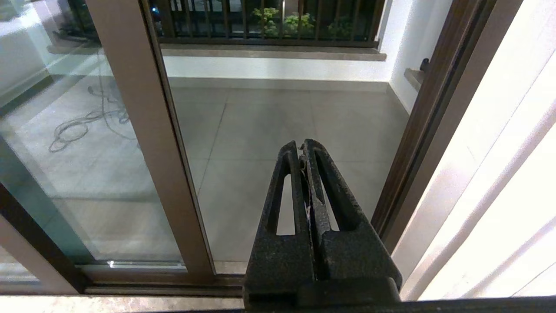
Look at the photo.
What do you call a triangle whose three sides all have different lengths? It is called a scalene triangle.
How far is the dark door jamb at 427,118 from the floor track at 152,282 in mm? 1062 mm
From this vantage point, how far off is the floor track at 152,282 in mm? 1026 mm
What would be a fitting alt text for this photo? A black gripper points toward a tiled balcony seen through a brown-framed sliding door.
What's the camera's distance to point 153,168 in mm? 659 mm
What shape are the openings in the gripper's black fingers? They are long and narrow, tapering toward the fingertips.
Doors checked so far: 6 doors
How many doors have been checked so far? 6 doors have been checked so far.
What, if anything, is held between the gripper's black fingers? Nothing visible
